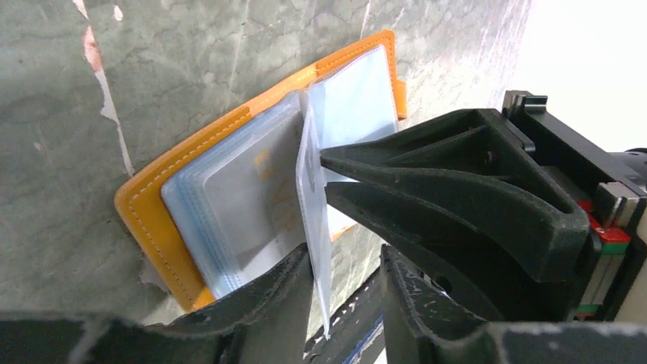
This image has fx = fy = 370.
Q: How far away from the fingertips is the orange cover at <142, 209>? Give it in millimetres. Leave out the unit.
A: 73
